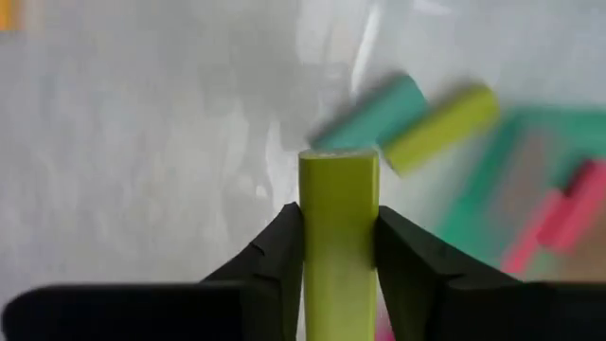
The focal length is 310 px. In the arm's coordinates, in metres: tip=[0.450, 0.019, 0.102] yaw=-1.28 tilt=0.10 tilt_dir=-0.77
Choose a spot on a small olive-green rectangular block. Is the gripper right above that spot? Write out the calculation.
Small olive-green rectangular block: pixel (338, 236)
Going straight down, the gripper lands at: (330, 223)
Offset right in the image ≈ 0.000 m
Offset up in the image ≈ 0.003 m
Image right, in the arm's axes = (cos(yaw), sin(yaw)) = (cos(-1.28), sin(-1.28)) = (0.287, -0.958)
Image up, in the arm's axes = (-sin(yaw), cos(yaw)) = (0.958, 0.287)
Move = offset right · image right + offset up · image up = 0.000 · (0.287, -0.958) + 0.003 · (0.958, 0.287) = (0.003, 0.001) m
Target = tip + move = (0.450, 0.019) + (0.003, 0.001) = (0.453, 0.020) m
Distance to move = √(0.003² + 0.001²) = 0.003 m
Lined up (within 0.02 m)? 0.003 < 0.02, so yes
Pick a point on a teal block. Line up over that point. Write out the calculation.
Teal block: pixel (373, 112)
Going straight down, the gripper lands at: (330, 223)
Offset right in the image ≈ 0.043 m
Offset up in the image ≈ 0.027 m
Image right, in the arm's axes = (cos(yaw), sin(yaw)) = (cos(-1.28), sin(-1.28)) = (0.287, -0.958)
Image up, in the arm's axes = (-sin(yaw), cos(yaw)) = (0.958, 0.287)
Move = offset right · image right + offset up · image up = 0.043 · (0.287, -0.958) + 0.027 · (0.958, 0.287) = (0.038, -0.033) m
Target = tip + move = (0.450, 0.019) + (0.038, -0.033) = (0.488, -0.014) m
Distance to move = √(0.038² + (-0.033)²) = 0.050 m
Already lined up (within 0.02 m)? 0.050 ≥ 0.02, so no
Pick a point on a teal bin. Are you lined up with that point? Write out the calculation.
Teal bin: pixel (540, 170)
Going straight down, the gripper lands at: (330, 223)
Offset right in the image ≈ 0.181 m
Offset up in the image ≈ -0.020 m, after correcting for the viewing angle (in raw pixels, the point is above the landing spot)
Image right, in the arm's axes = (cos(yaw), sin(yaw)) = (cos(-1.28), sin(-1.28)) = (0.287, -0.958)
Image up, in the arm's axes = (-sin(yaw), cos(yaw)) = (0.958, 0.287)
Move = offset right · image right + offset up · image up = 0.181 · (0.287, -0.958) + (-0.020) · (0.958, 0.287) = (0.033, -0.179) m
Target = tip + move = (0.450, 0.019) + (0.033, -0.179) = (0.483, -0.160) m
Distance to move = √(0.033² + (-0.179)²) = 0.182 m
Lined up (within 0.02 m)? 0.182 ≥ 0.02, so no
